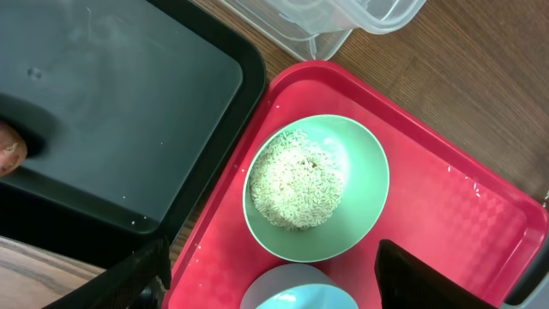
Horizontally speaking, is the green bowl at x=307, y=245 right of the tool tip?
yes
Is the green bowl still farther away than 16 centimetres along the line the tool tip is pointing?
no
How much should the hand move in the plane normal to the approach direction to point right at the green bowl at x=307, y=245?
right 2.9 centimetres / down 10.4 centimetres
